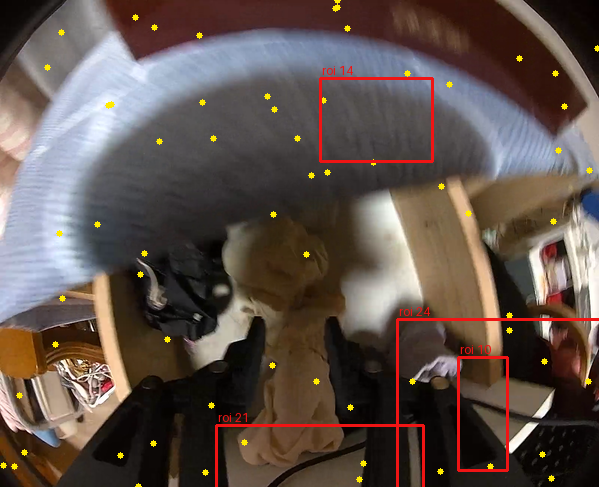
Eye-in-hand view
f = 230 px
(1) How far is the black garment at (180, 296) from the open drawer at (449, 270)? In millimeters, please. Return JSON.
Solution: {"result_mm": 195}
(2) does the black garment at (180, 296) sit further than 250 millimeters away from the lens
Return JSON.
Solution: {"result": false}
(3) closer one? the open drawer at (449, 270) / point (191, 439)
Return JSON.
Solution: {"result": "point (191, 439)"}
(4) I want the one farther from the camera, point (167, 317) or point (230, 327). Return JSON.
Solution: {"result": "point (230, 327)"}
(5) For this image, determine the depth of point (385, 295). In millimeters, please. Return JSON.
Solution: {"result_mm": 196}
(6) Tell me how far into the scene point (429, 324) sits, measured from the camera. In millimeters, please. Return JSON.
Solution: {"result_mm": 173}
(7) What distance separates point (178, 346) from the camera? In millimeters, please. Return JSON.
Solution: {"result_mm": 185}
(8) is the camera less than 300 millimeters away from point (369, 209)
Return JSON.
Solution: {"result": true}
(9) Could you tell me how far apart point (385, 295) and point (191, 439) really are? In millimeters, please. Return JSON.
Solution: {"result_mm": 189}
